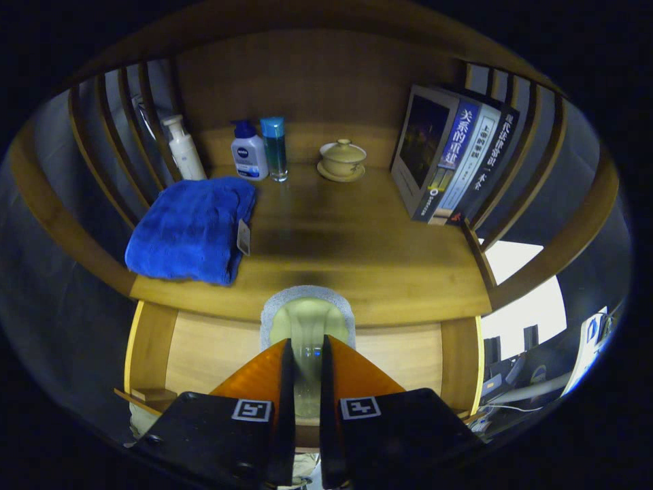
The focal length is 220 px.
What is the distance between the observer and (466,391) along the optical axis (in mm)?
199

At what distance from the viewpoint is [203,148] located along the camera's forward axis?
370 mm

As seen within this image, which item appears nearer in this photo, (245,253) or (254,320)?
(254,320)

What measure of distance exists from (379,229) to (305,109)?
0.266 meters

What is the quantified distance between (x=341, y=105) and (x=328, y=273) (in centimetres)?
32.0

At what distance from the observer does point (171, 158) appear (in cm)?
28.8

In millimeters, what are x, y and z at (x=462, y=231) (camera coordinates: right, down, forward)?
(231, -28, 327)

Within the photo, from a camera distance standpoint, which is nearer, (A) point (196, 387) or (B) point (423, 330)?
(A) point (196, 387)

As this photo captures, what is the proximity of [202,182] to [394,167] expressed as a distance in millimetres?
346

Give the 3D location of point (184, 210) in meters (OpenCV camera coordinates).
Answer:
(-0.183, -0.054, 0.246)

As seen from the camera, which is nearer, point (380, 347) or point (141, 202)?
point (141, 202)

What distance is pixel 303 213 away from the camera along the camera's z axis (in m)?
0.330

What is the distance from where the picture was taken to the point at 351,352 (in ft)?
0.367

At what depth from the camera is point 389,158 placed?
0.411 meters

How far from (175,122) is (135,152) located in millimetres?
85

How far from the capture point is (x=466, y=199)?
0.911 feet

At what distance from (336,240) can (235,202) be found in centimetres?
14.4

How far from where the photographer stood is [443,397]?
9.63 inches

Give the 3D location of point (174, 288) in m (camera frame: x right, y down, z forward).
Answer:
(-0.194, 0.063, 0.232)

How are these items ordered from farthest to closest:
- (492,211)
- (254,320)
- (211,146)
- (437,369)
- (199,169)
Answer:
1. (211,146)
2. (199,169)
3. (437,369)
4. (492,211)
5. (254,320)

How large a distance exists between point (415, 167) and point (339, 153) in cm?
12.2

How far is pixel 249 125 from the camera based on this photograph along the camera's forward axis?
0.929 ft

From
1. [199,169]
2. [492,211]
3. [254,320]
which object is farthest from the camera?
[199,169]
